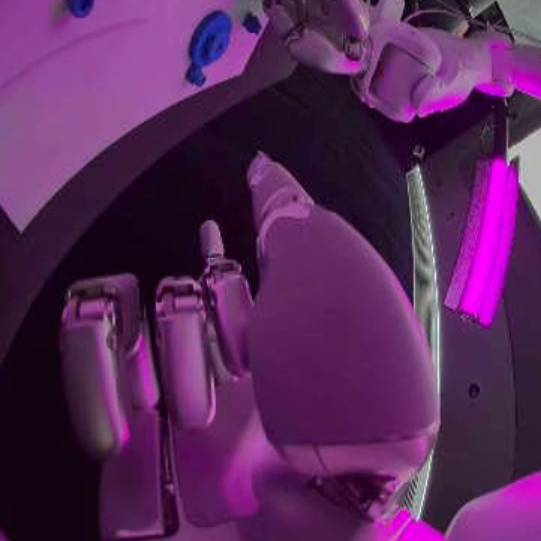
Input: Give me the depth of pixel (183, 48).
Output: 154 millimetres.
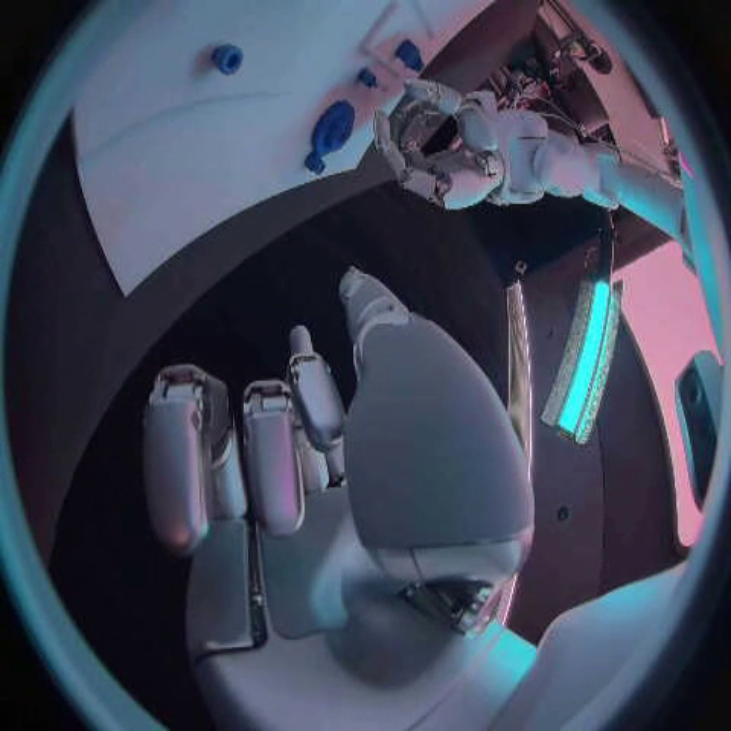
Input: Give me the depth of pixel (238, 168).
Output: 133 millimetres.
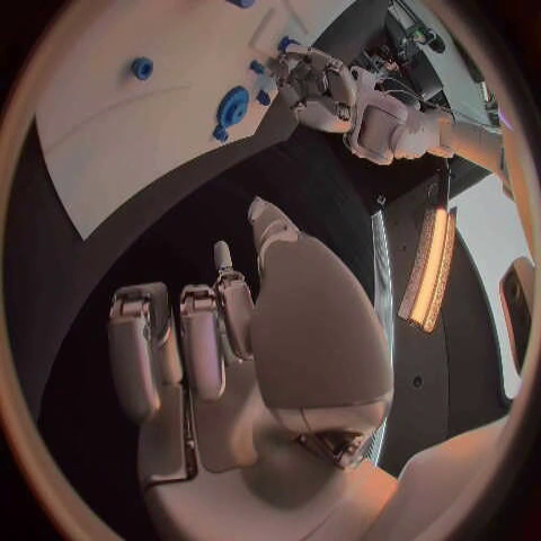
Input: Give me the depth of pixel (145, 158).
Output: 129 millimetres.
